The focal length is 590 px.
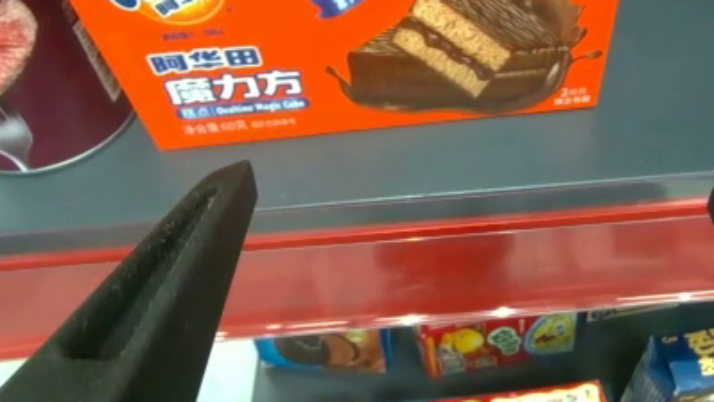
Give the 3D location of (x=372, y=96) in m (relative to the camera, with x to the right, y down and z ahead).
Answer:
(0.006, -0.037, 0.212)

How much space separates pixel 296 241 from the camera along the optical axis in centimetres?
20.2

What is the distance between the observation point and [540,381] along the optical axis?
1.752 ft

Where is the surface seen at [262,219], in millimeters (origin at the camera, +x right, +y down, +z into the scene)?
(-31, 7, 207)

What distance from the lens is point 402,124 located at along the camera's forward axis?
0.222m

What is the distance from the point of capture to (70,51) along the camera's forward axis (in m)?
0.217

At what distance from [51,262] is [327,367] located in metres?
0.402

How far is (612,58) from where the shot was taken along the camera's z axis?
0.771ft

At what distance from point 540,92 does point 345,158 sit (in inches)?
2.97

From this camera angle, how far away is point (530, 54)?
0.197 metres

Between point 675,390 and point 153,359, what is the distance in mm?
394

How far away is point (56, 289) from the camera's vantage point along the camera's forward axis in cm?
21.7

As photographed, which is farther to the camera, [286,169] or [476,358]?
[476,358]

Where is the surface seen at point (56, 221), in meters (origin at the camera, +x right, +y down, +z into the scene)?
(-0.103, 0.007, 0.217)

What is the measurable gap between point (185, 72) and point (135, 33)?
0.019m

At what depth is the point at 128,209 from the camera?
0.217 metres

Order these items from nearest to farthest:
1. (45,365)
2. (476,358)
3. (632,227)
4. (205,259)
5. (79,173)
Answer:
(45,365)
(205,259)
(632,227)
(79,173)
(476,358)

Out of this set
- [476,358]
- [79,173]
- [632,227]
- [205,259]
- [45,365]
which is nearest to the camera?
[45,365]

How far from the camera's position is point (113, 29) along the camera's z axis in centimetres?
19.6

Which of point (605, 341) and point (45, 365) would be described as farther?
point (605, 341)

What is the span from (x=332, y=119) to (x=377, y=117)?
1.6cm

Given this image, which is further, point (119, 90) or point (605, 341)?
point (605, 341)

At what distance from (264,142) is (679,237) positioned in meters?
0.154
